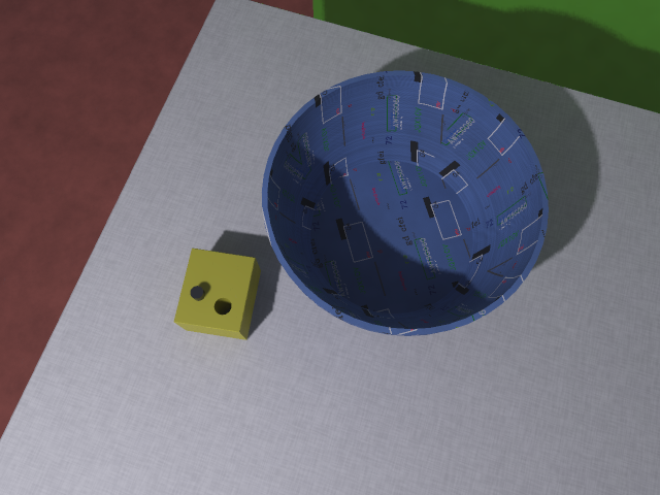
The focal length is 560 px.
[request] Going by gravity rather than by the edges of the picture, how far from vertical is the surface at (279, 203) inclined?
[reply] 15°.
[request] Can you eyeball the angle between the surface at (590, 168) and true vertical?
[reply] 90°.
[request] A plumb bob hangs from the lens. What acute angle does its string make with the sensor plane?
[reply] 72°.
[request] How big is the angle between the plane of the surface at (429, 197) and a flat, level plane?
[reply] 0°.
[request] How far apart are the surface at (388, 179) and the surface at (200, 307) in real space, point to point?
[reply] 20.7 cm.
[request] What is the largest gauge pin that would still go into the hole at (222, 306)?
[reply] 1.4 cm.
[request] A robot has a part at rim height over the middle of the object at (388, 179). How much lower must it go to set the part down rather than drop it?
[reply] 9.2 cm.
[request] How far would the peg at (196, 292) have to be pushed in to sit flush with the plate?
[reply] 0.8 cm.
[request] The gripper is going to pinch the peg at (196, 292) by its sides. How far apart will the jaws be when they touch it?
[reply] 1.0 cm.
